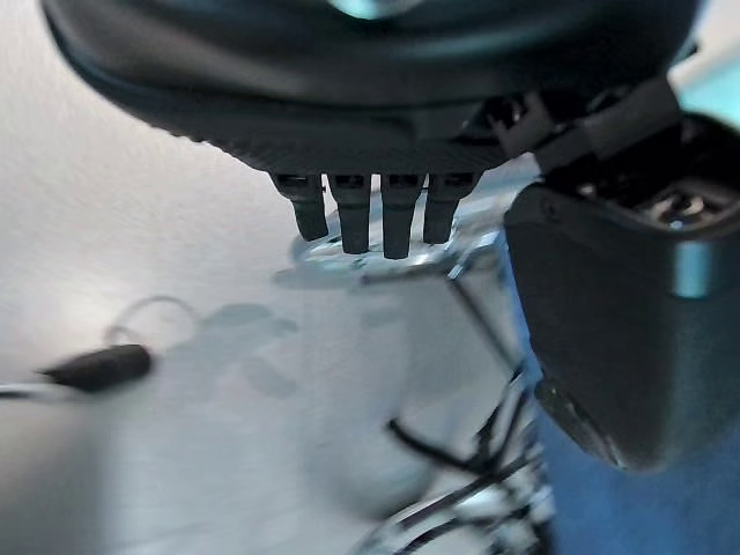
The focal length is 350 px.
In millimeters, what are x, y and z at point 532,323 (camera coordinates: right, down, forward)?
(34, 8, 83)

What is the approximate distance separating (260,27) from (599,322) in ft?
0.229

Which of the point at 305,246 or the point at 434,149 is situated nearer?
the point at 434,149

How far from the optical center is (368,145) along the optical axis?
6.3 cm

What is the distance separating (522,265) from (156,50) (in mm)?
71

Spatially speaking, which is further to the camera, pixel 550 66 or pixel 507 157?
pixel 507 157

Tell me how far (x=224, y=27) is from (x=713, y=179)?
0.067m

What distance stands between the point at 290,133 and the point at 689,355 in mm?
73

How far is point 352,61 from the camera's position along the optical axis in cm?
4.8

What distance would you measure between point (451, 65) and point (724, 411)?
2.87 inches

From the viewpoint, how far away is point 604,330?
2.51 inches

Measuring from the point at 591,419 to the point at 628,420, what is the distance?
1.2 centimetres

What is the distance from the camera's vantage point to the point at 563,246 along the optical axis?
0.063 m

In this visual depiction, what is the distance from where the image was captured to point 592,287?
61 mm

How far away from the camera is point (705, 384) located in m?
0.056

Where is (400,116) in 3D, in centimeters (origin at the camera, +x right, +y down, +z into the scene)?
(0.2, -2.8, 5.6)

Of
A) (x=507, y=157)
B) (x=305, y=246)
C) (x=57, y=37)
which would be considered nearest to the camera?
(x=57, y=37)

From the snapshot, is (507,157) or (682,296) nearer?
(682,296)

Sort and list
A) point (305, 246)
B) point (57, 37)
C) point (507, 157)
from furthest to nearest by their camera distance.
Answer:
point (305, 246) → point (507, 157) → point (57, 37)

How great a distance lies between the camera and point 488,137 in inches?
2.45

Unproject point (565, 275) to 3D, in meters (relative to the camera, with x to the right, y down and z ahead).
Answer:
(0.033, -0.003, 0.066)

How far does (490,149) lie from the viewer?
6.6 centimetres

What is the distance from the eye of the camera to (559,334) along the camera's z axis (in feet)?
0.253
